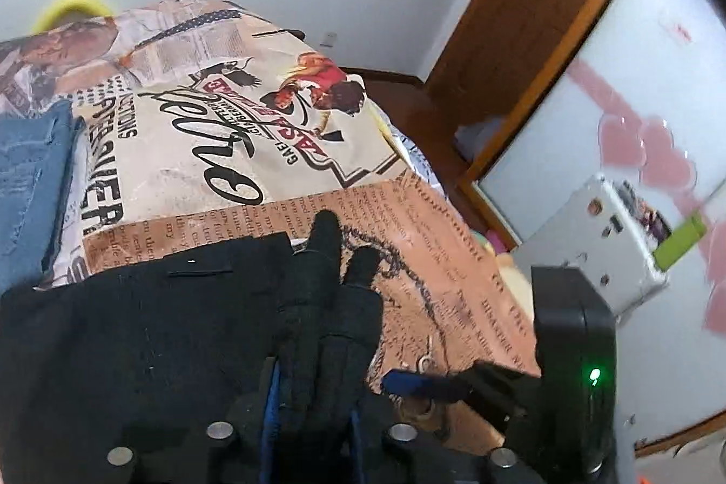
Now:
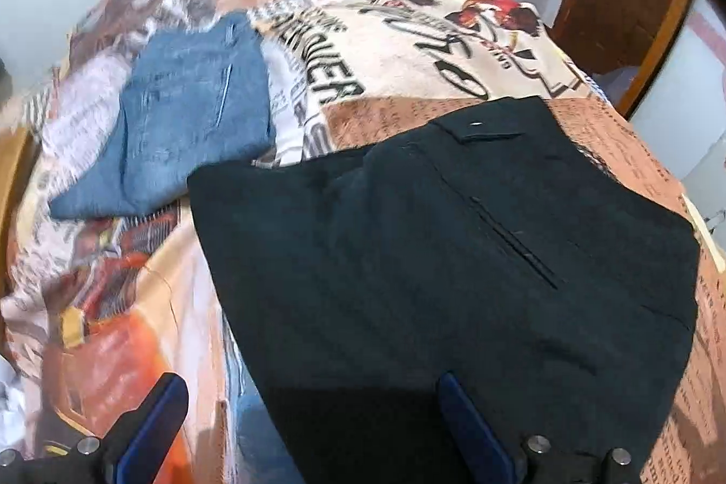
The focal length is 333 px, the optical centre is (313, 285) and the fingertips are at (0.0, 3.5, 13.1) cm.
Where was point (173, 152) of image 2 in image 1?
out of view
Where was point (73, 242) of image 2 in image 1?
out of view
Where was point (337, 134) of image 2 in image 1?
[96, 264]
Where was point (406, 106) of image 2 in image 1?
[161, 228]
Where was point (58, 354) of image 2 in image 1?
out of view
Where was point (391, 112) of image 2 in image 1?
[145, 236]
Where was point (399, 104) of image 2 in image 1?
[154, 228]
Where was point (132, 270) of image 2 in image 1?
out of view
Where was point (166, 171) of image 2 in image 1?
out of view
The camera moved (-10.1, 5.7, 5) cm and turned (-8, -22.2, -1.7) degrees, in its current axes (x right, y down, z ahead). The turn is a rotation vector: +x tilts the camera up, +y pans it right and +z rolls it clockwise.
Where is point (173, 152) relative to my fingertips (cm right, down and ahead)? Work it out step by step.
In image 1: out of view, so can't triangulate
Depth ≈ 27.7 cm
Right of the camera ≈ -13.2 cm
Down from the camera ≈ -12.6 cm
Offset = (right, down, depth) - fingertips = (-13.2, -12.6, 27.7) - (0.0, 3.5, 13.1) = (-13.2, -16.1, 14.6) cm
Between the fingers? no
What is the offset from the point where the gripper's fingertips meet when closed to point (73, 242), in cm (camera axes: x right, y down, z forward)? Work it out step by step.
In image 1: out of view, so can't triangulate
Depth ≈ 25.0 cm
Right of the camera ≈ -22.4 cm
Down from the camera ≈ -4.0 cm
Offset = (right, down, depth) - fingertips = (-22.4, -4.0, 25.0) - (0.0, 3.5, 13.1) = (-22.4, -7.5, 11.9) cm
Between the fingers? no
